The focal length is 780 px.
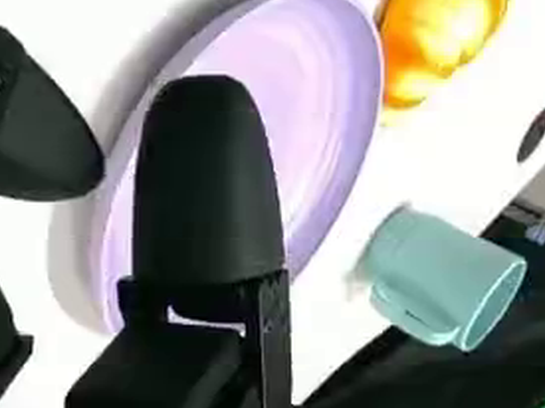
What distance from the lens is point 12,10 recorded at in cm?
25.2

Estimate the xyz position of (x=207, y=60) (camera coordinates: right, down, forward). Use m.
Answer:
(-0.027, -0.058, 0.327)

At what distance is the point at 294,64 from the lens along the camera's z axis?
384 millimetres

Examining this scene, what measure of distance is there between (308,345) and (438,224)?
5.15 inches

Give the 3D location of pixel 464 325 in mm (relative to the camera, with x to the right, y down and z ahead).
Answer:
(130, 84, 541)

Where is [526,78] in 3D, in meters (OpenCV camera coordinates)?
(0.200, -0.098, 0.665)

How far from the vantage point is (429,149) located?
58.2cm

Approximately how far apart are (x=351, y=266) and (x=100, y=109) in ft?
1.031

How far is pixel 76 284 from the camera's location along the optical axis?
33.7cm

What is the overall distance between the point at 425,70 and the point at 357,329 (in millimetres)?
282

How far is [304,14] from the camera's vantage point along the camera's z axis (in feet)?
1.174

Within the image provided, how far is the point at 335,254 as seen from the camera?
55.0cm

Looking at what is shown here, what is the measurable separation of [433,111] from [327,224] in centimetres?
14.8

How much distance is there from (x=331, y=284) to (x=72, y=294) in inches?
10.57

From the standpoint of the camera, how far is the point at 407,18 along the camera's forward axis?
0.427 metres

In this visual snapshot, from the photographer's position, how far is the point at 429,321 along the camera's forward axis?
0.554 metres

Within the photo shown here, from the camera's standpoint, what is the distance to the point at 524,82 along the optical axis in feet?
2.185
